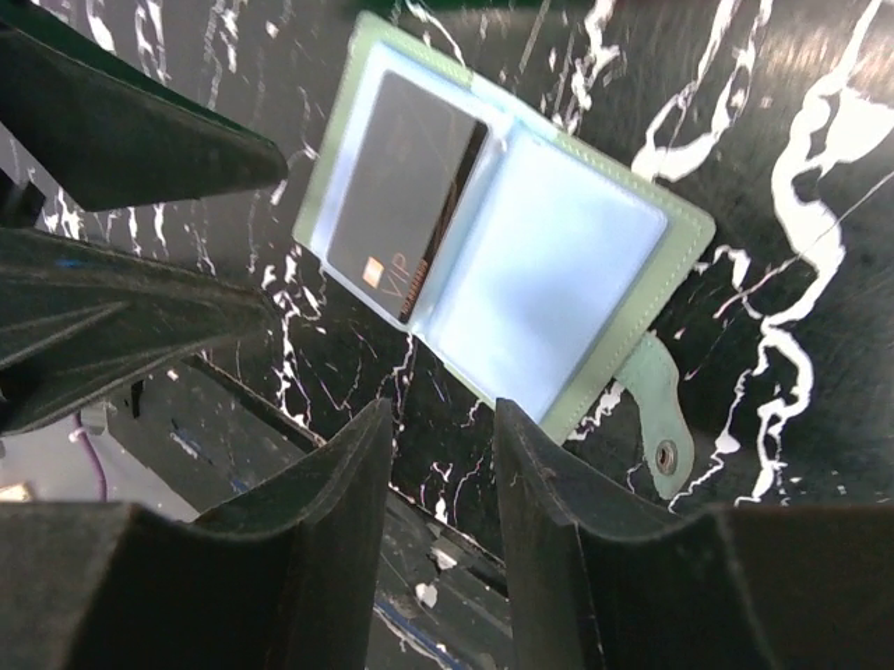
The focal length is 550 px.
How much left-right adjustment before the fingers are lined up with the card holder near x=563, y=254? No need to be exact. right: 4 cm
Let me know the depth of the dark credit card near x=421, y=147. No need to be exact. about 20 cm
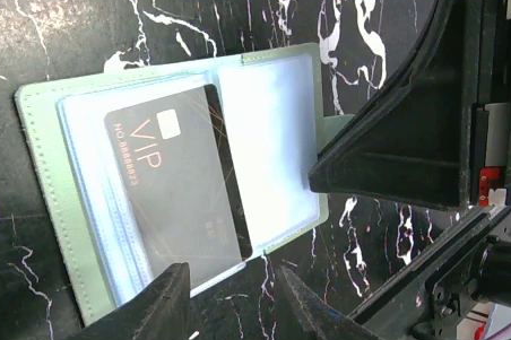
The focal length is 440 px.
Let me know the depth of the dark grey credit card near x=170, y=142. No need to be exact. about 18 cm
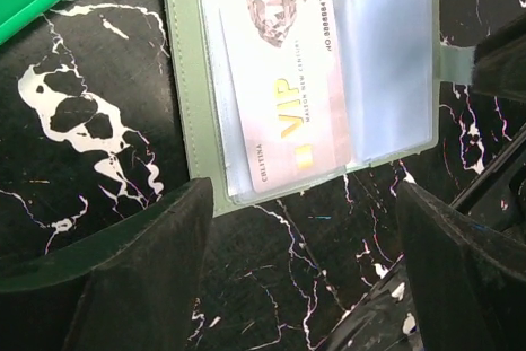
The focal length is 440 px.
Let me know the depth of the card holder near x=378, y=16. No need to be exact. about 23 cm
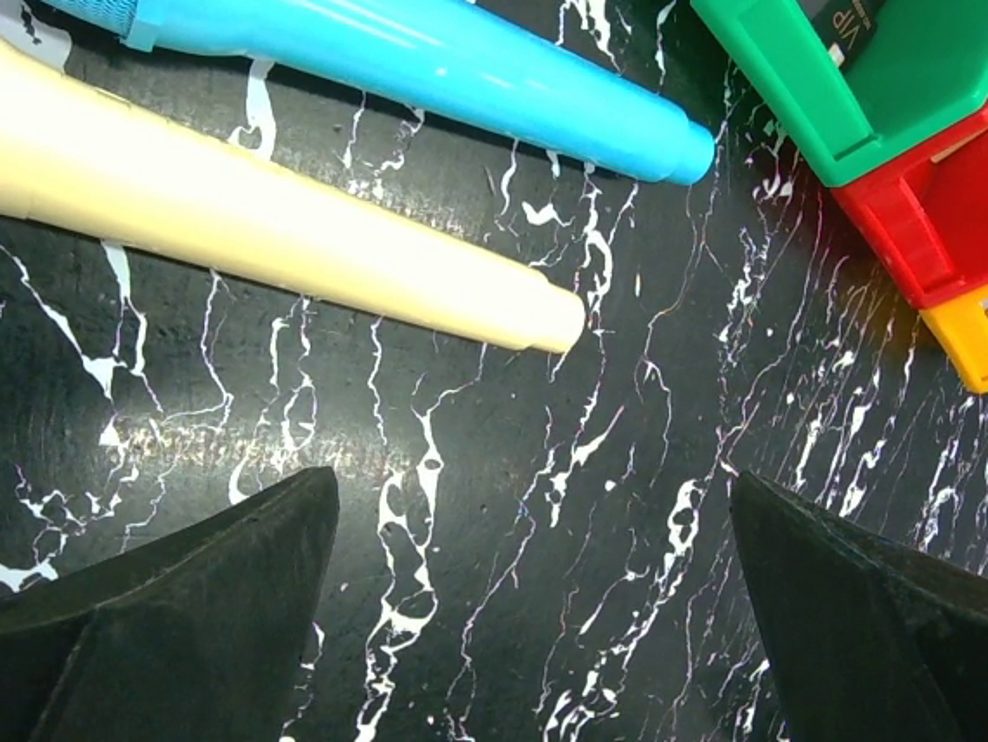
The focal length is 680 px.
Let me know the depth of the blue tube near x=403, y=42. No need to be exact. about 19 cm
